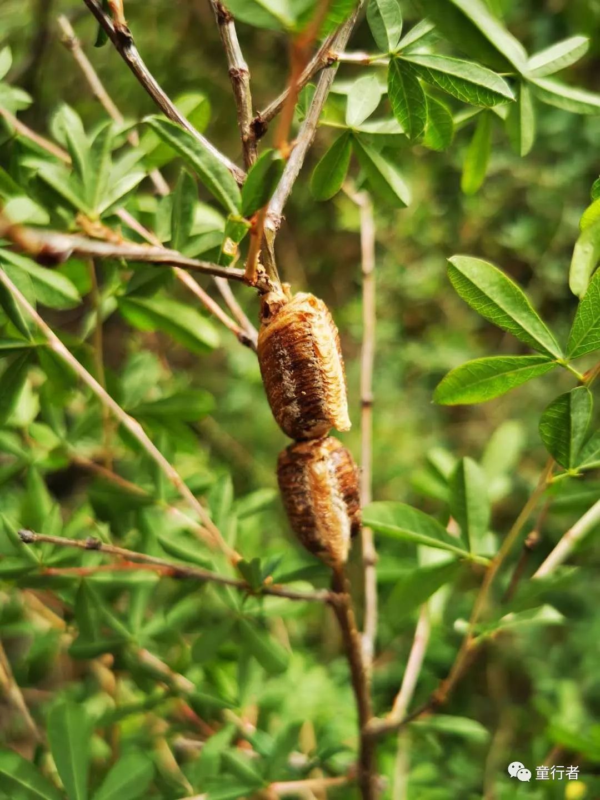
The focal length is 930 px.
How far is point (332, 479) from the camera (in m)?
0.147
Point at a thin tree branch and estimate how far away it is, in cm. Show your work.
Position in the image: (366, 409)
Opposite edges: (366, 193), (370, 665)
Apparent span = sqrt((370 - 366)^2 + (665 - 193)^2) = 472 px
Actual span ≈ 10.7 cm
Distance = focal length * actual span / apparent span = 930 * 10.7 / 472 = 21.1 cm
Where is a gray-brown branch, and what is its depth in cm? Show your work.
Position in the image: (174, 565)
Opposite edges: (18, 532), (335, 601)
Apparent span = sqrt((335 - 18)^2 + (601 - 532)^2) = 324 px
Actual span ≈ 5.5 cm
Distance = focal length * actual span / apparent span = 930 * 5.5 / 324 = 15.8 cm
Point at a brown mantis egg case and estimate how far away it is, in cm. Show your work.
Position in the image: (303, 365)
Opposite edges: (283, 294), (316, 438)
Apparent span = sqrt((316 - 283)^2 + (438 - 294)^2) = 148 px
Actual span ≈ 2.2 cm
Distance = focal length * actual span / apparent span = 930 * 2.2 / 148 = 13.8 cm
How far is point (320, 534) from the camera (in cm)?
15.0
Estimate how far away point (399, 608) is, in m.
0.164
